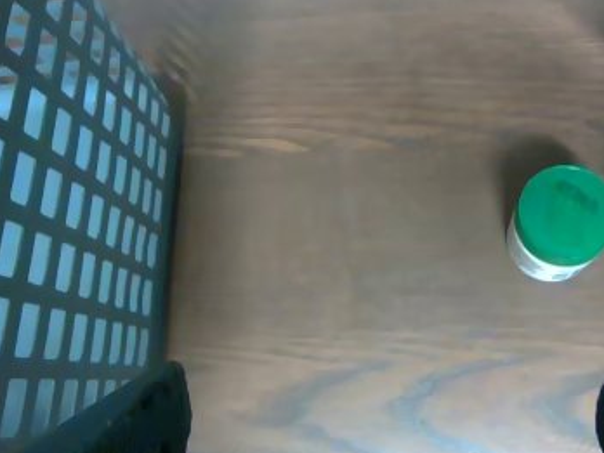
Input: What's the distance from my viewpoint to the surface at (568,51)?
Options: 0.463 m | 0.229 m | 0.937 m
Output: 0.463 m
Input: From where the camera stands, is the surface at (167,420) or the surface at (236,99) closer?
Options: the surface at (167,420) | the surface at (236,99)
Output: the surface at (167,420)
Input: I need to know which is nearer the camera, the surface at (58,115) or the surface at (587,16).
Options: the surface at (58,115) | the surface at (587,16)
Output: the surface at (58,115)
